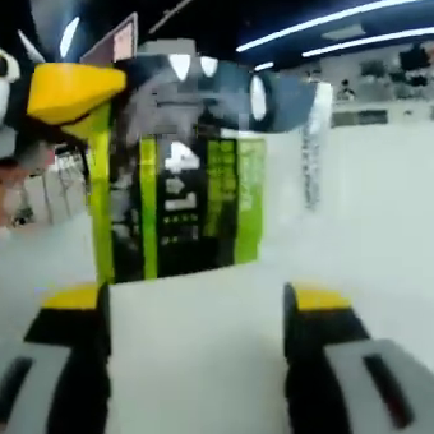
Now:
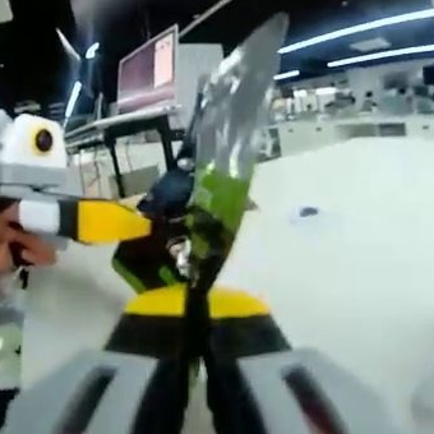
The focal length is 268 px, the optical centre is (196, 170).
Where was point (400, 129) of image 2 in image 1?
[381, 116]
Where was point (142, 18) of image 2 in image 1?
[100, 10]
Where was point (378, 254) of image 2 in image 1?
[403, 293]
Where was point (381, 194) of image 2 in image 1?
[386, 197]
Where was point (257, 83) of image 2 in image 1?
moved
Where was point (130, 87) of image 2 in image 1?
hidden
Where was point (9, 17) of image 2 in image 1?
out of view
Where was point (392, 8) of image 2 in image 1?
out of view
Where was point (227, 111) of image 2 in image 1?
moved
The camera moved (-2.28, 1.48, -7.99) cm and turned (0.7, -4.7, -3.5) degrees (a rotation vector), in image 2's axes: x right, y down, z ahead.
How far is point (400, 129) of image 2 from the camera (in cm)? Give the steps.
Match in image 1: (381, 116)
Lens distortion: too large to triangulate
Estimated depth ≈ 197.5 cm
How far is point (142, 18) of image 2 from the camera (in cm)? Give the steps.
Match in image 1: (100, 10)
Lens distortion: too large to triangulate
Estimated depth ≈ 75.7 cm
